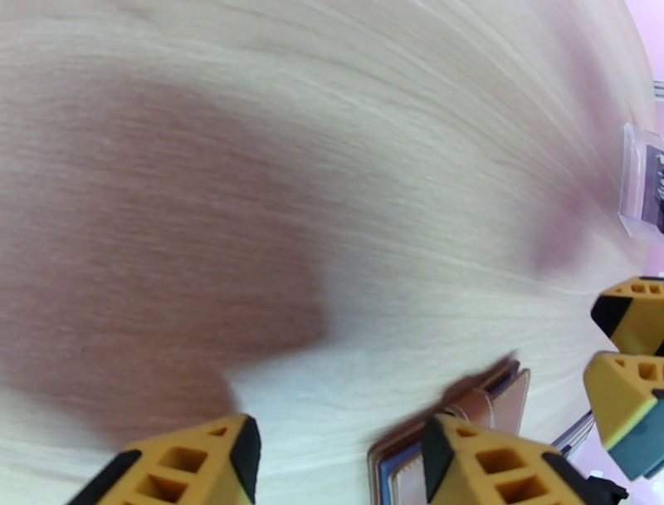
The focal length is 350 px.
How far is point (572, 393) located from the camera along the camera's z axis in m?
0.295

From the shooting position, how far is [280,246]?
0.094 meters

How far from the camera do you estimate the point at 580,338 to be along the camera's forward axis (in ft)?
0.825

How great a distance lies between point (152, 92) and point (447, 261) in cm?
11.3

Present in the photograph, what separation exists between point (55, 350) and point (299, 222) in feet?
0.260

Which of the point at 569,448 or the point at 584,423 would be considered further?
the point at 584,423

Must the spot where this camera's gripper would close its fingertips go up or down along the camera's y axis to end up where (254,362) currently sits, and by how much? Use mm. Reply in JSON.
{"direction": "up", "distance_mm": 18}

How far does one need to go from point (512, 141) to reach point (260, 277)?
0.401ft

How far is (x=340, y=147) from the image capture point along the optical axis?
3.76 inches

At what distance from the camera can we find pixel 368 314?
0.114 metres

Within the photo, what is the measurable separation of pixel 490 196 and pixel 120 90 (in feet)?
0.447

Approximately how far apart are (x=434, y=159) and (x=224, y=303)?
3.23 inches

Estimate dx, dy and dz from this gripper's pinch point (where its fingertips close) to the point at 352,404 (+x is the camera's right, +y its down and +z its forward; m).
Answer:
(0.003, 0.005, 0.031)

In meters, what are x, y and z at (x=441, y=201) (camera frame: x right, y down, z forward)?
(0.037, -0.020, 0.120)

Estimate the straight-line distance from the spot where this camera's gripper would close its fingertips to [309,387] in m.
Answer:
0.023

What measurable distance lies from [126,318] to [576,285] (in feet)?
0.883

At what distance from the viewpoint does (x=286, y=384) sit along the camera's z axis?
0.343 feet

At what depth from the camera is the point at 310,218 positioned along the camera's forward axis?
0.316 ft

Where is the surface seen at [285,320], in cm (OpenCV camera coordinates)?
(-1.5, 1.8, 10.0)

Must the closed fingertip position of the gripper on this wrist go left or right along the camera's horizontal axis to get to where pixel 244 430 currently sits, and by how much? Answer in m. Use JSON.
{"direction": "left", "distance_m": 0.026}

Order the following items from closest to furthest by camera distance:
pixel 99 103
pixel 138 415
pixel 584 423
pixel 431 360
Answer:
pixel 99 103, pixel 138 415, pixel 431 360, pixel 584 423

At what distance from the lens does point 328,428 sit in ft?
0.387

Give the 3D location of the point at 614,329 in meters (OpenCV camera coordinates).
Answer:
(0.152, 0.038, 0.139)

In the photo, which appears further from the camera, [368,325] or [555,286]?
[555,286]

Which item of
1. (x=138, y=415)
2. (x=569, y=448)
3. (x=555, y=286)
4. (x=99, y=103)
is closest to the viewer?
(x=99, y=103)

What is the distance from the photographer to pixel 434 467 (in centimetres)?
7.6
